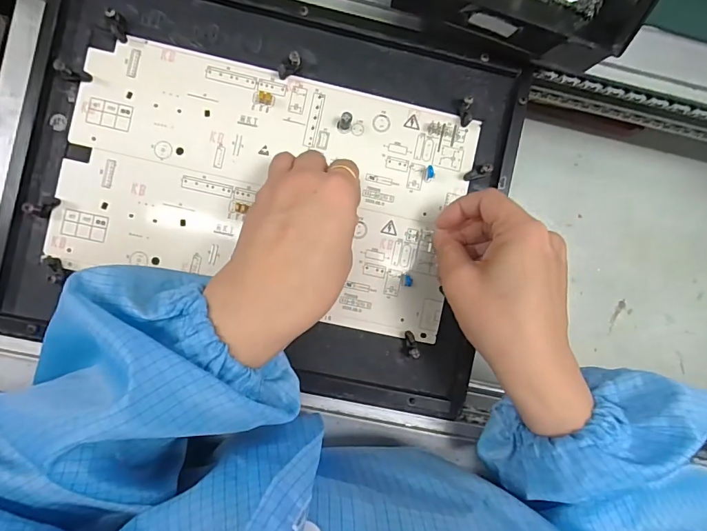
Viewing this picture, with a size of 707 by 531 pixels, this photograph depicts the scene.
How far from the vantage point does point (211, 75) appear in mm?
319

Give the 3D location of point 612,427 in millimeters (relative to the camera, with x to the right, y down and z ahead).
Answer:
(142, 89, 239)

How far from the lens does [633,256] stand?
1.515ft

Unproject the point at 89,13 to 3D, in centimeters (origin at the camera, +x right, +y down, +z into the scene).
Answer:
(-18.9, -18.0, 31.3)

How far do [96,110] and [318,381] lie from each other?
0.837 feet

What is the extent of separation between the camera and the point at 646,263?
1.515 ft

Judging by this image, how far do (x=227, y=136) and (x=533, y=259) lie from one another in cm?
22.8

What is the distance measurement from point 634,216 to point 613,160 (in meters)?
0.064

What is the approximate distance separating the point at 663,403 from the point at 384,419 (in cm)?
17.7

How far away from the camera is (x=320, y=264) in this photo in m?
0.237

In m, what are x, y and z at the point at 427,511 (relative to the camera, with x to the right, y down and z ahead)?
(0.035, 0.117, 0.208)

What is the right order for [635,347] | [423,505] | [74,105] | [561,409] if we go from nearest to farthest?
[423,505], [561,409], [74,105], [635,347]

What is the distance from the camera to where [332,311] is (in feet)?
1.083

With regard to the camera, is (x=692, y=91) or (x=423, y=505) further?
(x=692, y=91)

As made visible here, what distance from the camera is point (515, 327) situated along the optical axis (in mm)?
245

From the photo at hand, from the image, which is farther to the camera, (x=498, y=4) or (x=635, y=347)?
(x=635, y=347)

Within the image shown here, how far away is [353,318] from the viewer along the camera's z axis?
0.330 m

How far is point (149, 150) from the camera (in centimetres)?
31.7

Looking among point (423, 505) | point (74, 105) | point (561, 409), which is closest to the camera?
point (423, 505)

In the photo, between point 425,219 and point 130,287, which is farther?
point 425,219

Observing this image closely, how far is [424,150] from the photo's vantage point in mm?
332

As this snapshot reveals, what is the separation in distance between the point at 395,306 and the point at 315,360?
0.240ft

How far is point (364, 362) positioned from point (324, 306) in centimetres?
10.3
